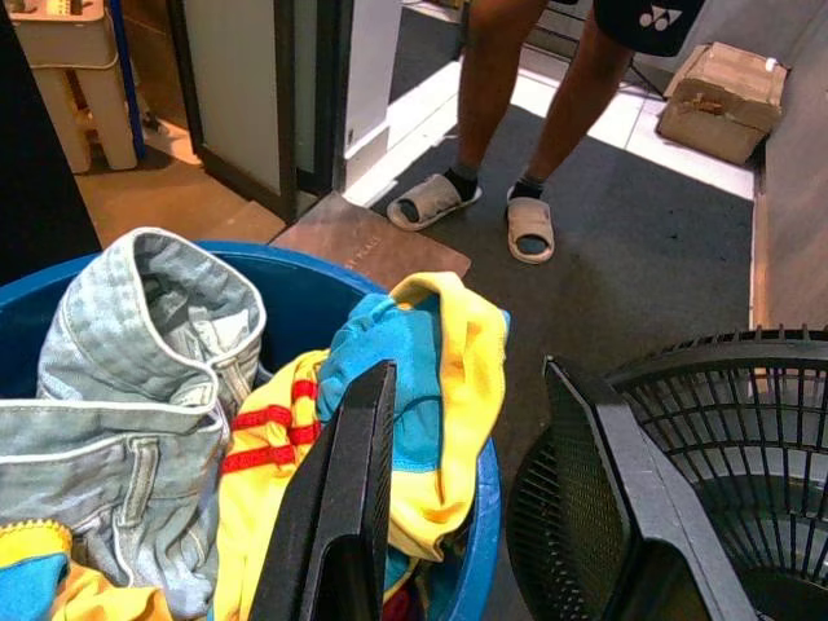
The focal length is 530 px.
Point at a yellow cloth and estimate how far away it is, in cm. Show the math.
Location: (277, 414)
Edge pixels: (217, 580), (304, 355)
Apparent span = sqrt((304 - 217)**2 + (580 - 355)**2) = 241 px
Physical span ~ 13.7 cm
Distance from the camera = focal length * physical span / apparent span = 530 * 13.7 / 241 = 30.1 cm
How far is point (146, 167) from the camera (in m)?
1.253
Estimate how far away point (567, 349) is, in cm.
106.5
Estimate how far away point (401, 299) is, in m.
0.331
